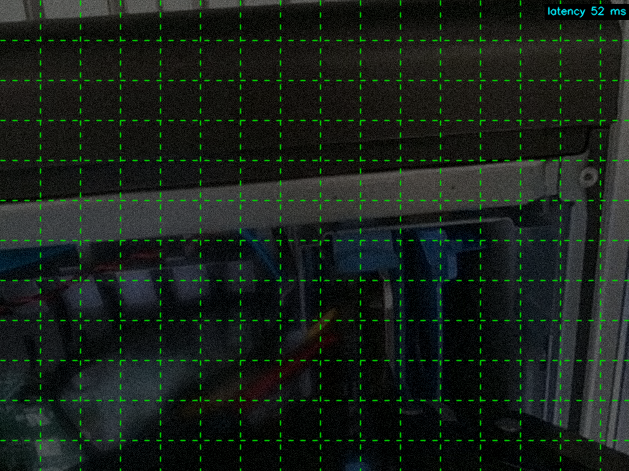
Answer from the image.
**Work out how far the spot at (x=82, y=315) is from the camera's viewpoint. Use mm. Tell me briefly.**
218 millimeters, roughly.

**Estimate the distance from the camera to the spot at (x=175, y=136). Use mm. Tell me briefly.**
122 millimeters, roughly.

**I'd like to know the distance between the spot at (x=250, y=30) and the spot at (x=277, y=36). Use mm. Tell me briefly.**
6 millimeters

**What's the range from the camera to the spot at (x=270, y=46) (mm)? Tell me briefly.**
120 millimeters from the camera.

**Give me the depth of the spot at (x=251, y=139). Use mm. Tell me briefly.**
Estimated at 124 millimeters.

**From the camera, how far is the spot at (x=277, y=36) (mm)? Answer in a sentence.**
It's roughly 121 millimeters from the lens.

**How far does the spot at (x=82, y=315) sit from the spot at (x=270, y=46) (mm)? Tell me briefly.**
Looks like 146 millimeters.

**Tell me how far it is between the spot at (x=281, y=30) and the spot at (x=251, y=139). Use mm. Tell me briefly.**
Approximately 25 millimeters.

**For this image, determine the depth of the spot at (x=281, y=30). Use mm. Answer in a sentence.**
It's 121 millimeters away.

